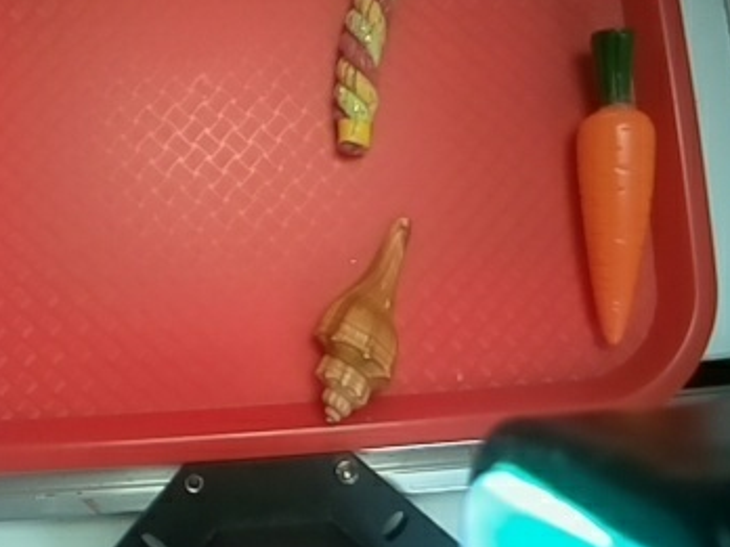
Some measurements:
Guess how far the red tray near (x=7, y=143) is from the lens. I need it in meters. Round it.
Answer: 0.27 m, roughly.
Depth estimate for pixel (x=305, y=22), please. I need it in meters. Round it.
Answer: It's roughly 0.30 m from the lens.
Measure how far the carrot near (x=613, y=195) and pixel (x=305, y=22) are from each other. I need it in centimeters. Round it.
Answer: ~15 cm
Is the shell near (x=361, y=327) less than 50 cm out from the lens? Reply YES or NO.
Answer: YES
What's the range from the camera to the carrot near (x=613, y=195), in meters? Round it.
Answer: Maybe 0.30 m.
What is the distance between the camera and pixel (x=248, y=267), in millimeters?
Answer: The depth is 288 mm.
